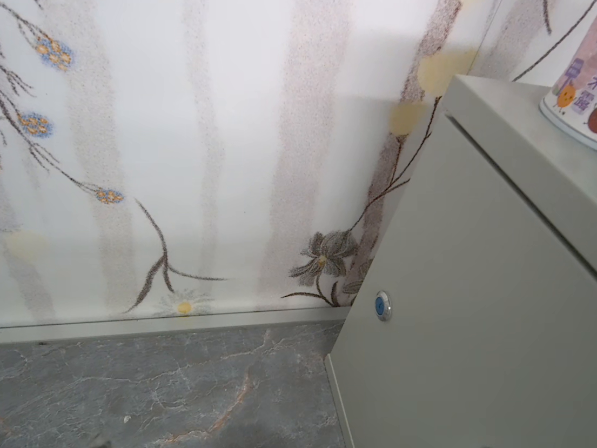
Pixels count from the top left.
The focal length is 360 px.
From the camera's viewpoint, the farther of point (508,301) and point (58,178) is point (58,178).
Measured from the camera, point (196,276) is four hundred sixty-six millimetres away.
By my estimate, point (141,261) is four hundred twenty-nine millimetres from the camera.
In the depth comparison of point (228,51) and point (587,432), the closer one is point (587,432).
Going straight from point (228,51) to point (141,261) covers two hundred forty-eight millimetres.
Point (327,147) has a depth from the camera of three hundred ninety-eight millimetres.
